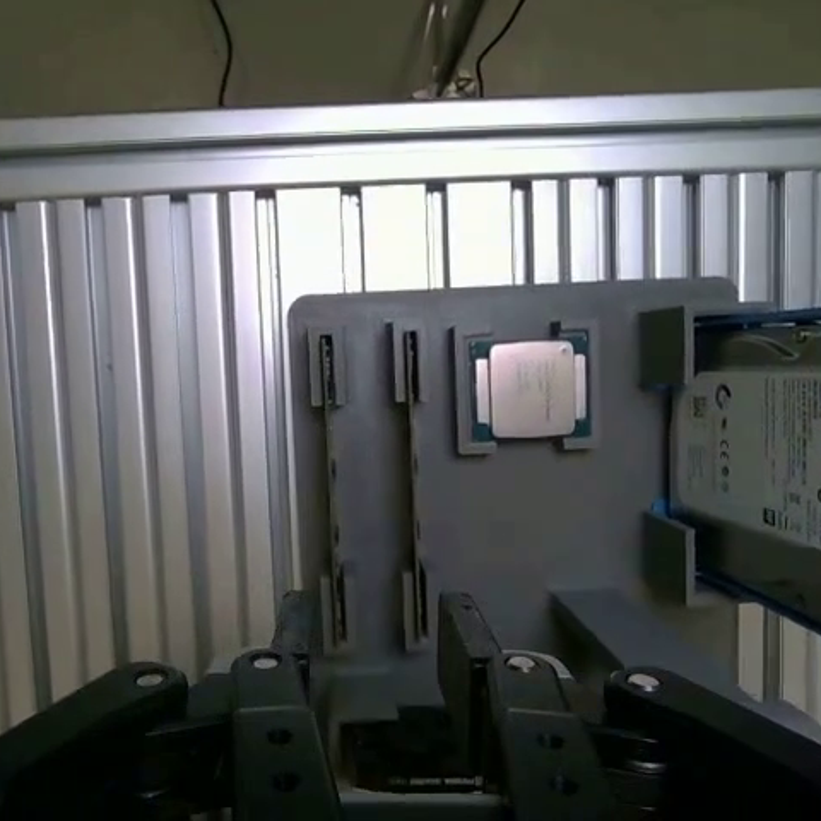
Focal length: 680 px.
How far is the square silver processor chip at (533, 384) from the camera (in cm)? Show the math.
True span: about 4.1 cm
Opposite edges: (533, 342), (533, 437)
Span in the image = 437 - 342 = 95 px
Distance = focal length * true span / span in the image = 680 * 4.1 / 95 = 29.3 cm
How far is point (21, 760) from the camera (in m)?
0.080
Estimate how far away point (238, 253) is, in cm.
31.3
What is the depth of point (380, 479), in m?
0.312
